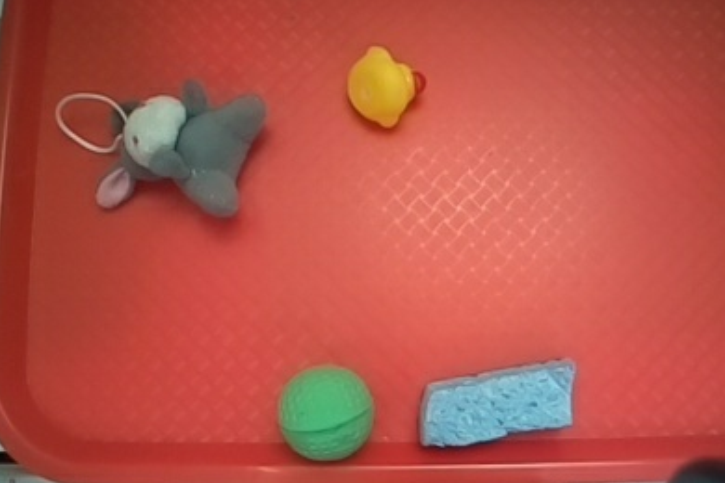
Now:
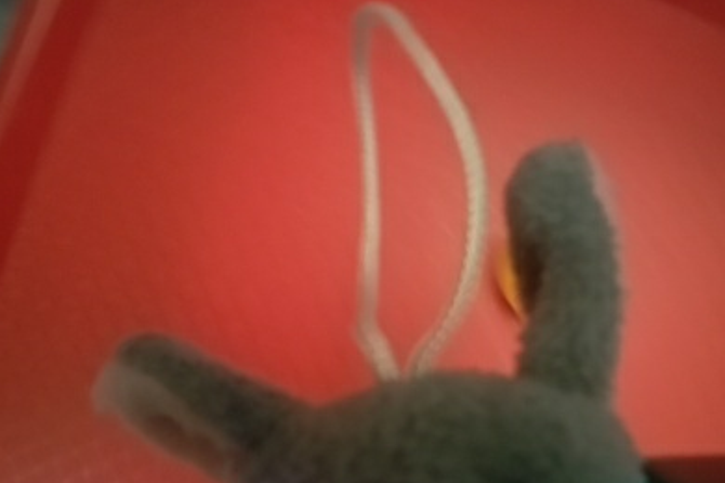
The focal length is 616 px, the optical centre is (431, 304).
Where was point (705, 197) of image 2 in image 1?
[468, 16]
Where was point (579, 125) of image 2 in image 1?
[368, 5]
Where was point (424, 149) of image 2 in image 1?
[276, 57]
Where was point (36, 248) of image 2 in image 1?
[48, 216]
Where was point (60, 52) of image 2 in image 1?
[28, 87]
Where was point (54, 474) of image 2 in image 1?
[105, 364]
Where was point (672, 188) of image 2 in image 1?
[444, 18]
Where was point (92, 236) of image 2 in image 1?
[83, 194]
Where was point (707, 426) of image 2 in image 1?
[536, 158]
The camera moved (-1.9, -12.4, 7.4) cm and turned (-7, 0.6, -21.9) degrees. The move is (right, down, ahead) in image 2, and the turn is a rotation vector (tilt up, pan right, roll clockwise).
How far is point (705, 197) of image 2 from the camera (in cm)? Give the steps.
Match in image 1: (468, 16)
Lens distortion: small
Without the rotation = (468, 16) rotated by (7, -0.6, 21.9) degrees = (590, -43)
Disparity in y = -43 − 197 = -240 px
Pixels from centre = -43 − 304 = -347 px
Depth = (focal length × move down − pixels from centre × move ahead) / disparity = (616 × (-12.4) − (-347) × 7.4) / (-240) = (-7638.4 − (-2567.8)) / (-240) = -5070.6 / (-240) = 21.1 cm
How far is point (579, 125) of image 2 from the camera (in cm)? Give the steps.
Match in image 1: (368, 5)
Lens distortion: small
Without the rotation = (368, 5) rotated by (7, -0.6, 21.9) degrees = (496, -96)
Disparity in y = -96 − 125 = -221 px
Pixels from centre = -96 − 304 = -400 px
Depth = (focal length × move down − pixels from centre × move ahead) / disparity = (616 × (-12.4) − (-400) × 7.4) / (-221) = (-7638.4 − (-2960)) / (-221) = -4678.4 / (-221) = 21.2 cm
